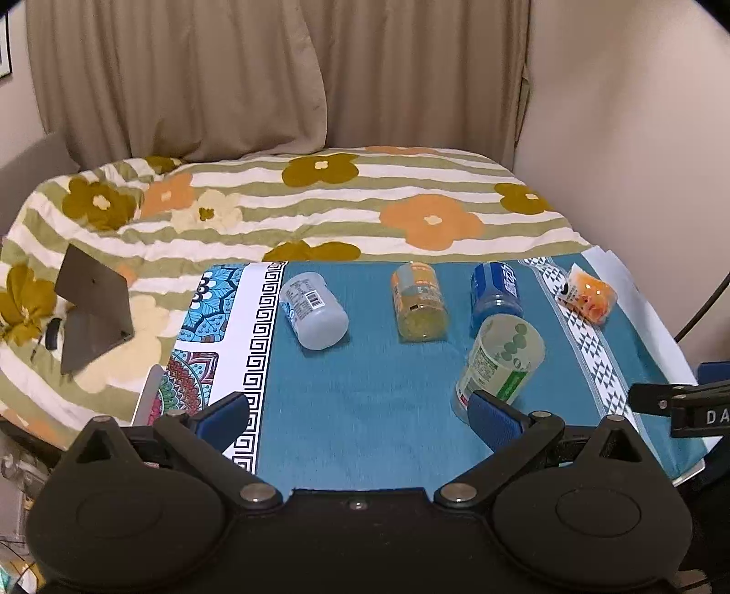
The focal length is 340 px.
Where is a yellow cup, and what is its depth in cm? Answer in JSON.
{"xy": [417, 302], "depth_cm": 36.5}
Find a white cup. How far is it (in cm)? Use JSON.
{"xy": [315, 311], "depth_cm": 35.2}
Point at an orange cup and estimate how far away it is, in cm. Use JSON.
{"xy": [590, 295], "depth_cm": 39.4}
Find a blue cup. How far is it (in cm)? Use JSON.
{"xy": [494, 290], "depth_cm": 37.4}
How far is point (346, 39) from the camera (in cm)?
100.4
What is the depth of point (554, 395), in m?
0.346
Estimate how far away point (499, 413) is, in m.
0.112
